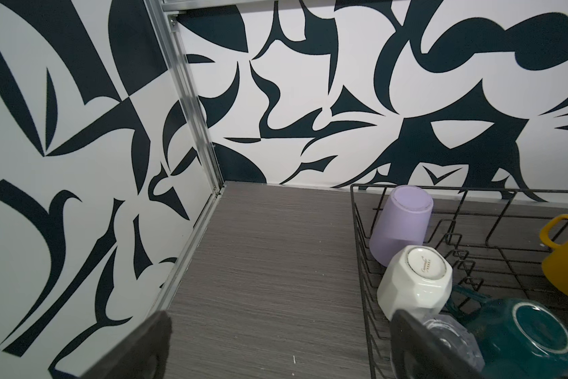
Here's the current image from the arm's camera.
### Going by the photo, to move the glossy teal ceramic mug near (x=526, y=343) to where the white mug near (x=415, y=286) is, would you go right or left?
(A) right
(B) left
B

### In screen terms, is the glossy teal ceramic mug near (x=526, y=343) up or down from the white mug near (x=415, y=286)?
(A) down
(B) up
A

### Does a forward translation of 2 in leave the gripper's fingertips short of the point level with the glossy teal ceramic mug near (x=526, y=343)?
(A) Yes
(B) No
A

